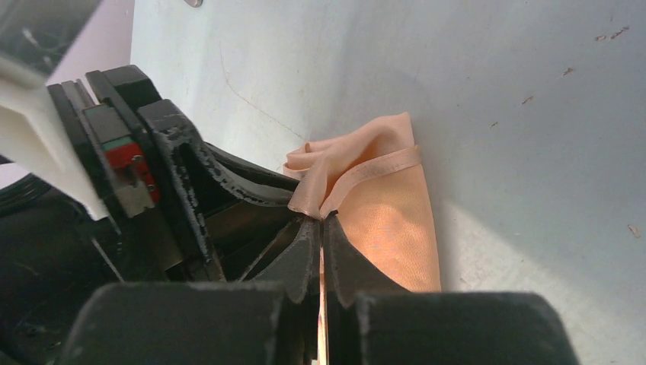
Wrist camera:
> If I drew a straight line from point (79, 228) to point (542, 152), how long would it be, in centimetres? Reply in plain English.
Around 16.0 cm.
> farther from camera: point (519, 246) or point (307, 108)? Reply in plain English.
The more distant is point (307, 108).
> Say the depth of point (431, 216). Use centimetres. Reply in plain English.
Depth: 15.3 cm.
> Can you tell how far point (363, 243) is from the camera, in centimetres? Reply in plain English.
I'd say 16.0 cm.
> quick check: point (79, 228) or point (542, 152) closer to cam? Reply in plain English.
Point (79, 228) is closest.
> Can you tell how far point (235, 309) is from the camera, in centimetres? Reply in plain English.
Depth: 3.1 cm.
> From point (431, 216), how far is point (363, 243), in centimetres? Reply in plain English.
roughly 3.5 cm
